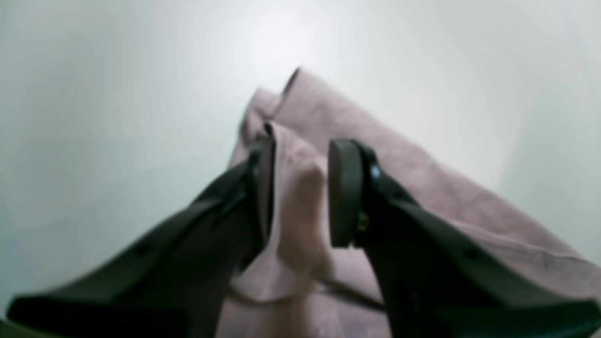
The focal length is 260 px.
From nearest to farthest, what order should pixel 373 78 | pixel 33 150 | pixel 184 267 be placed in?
pixel 184 267
pixel 33 150
pixel 373 78

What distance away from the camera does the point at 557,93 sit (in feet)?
0.683

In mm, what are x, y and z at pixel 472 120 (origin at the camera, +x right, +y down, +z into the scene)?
(121, -37, 184)

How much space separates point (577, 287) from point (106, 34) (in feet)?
1.159

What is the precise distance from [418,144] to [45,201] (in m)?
0.207

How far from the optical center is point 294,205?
0.136 metres

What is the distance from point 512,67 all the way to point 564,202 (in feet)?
0.397

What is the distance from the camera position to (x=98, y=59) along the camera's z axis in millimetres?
123

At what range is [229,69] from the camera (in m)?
0.139

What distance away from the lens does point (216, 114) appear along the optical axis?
0.138 metres

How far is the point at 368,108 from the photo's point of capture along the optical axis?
16.2 centimetres

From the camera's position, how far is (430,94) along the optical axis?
6.86 inches

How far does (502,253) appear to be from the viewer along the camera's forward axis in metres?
0.184

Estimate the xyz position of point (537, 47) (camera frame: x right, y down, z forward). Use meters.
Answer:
(0.187, -0.100, 0.201)

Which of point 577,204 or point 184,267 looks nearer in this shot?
point 184,267

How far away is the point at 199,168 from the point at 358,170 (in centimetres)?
8.7

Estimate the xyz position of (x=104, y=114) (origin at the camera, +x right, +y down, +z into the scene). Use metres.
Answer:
(-0.098, -0.028, 0.124)

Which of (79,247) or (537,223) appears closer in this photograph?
(79,247)

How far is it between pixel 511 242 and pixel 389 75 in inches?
5.93

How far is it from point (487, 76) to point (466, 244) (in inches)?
7.10

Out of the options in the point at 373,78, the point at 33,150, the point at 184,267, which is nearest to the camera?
the point at 184,267

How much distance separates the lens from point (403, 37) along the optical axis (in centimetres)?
16.8
